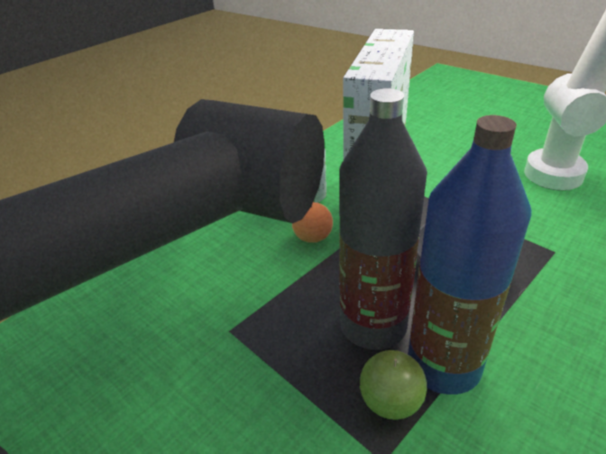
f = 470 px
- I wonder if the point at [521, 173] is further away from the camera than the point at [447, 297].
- yep
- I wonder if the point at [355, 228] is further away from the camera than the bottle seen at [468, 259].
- yep
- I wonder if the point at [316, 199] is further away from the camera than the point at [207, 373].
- yep
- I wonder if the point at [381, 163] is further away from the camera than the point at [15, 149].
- nope
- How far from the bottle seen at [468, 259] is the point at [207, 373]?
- About 339 mm.
